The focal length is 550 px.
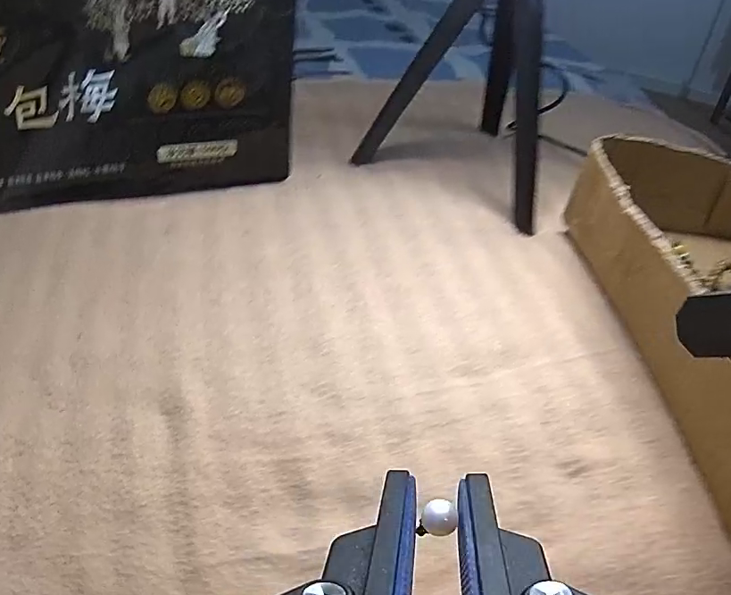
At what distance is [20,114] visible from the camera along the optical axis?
27.2 cm

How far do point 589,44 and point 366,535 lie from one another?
197.7 cm

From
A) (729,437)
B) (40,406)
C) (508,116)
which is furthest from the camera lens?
(508,116)

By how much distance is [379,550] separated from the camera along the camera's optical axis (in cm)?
8.8

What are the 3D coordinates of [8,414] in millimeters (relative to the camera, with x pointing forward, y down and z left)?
(192, 44, 152)

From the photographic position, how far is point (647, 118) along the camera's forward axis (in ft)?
1.766

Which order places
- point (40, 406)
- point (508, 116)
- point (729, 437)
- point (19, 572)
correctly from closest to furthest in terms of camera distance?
1. point (19, 572)
2. point (729, 437)
3. point (40, 406)
4. point (508, 116)

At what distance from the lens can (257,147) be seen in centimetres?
31.8

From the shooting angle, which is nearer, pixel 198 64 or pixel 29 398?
pixel 29 398

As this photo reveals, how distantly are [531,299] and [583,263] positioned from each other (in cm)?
5.6

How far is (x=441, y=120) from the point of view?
0.427 metres

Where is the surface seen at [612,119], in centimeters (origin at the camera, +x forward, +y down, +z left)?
(49.8, -18.7, -24.4)

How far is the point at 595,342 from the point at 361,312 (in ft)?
0.383

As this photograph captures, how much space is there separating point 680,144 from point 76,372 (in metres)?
0.574

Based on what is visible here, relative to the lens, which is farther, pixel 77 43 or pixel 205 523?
pixel 77 43

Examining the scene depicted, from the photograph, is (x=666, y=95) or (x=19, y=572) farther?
(x=666, y=95)

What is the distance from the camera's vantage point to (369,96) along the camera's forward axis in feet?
1.434

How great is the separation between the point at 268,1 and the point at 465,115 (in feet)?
0.715

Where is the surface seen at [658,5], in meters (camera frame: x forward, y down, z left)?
(1.559, -1.074, -0.993)

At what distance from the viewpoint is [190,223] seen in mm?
295

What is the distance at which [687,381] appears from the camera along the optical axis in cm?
20.6

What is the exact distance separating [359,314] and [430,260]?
0.195ft

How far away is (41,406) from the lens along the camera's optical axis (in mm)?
198
